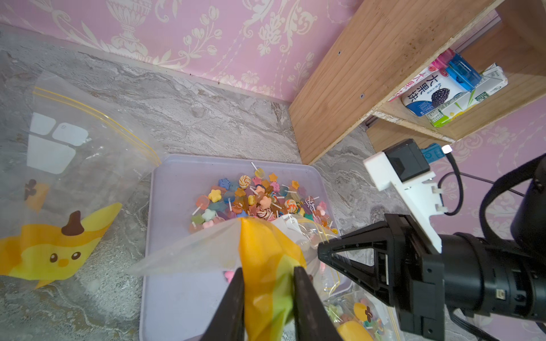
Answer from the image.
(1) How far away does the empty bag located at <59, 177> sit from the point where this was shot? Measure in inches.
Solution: about 7.8 inches
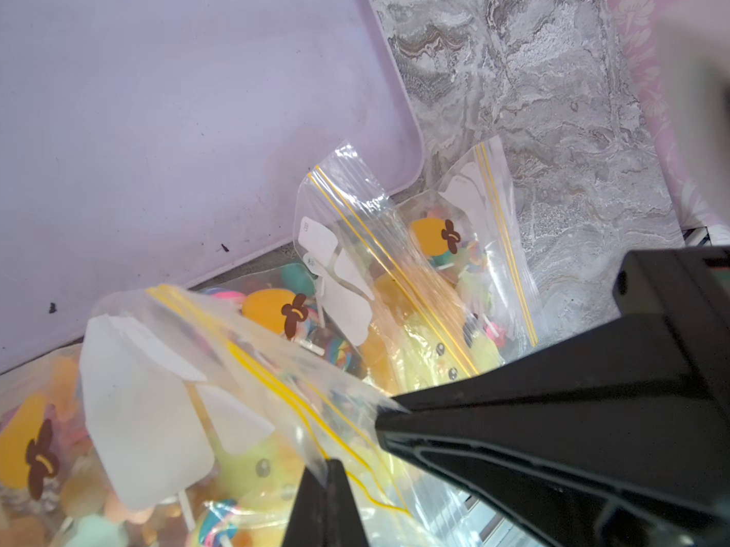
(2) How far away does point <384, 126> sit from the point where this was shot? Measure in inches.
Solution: about 10.7 inches
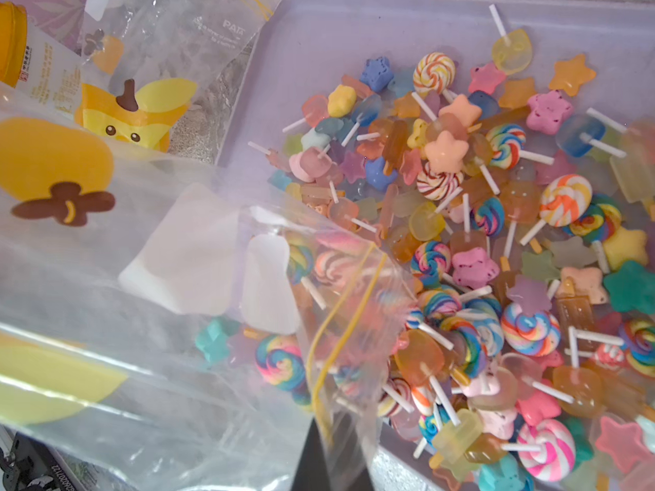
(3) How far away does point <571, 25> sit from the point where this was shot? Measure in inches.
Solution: about 7.9 inches
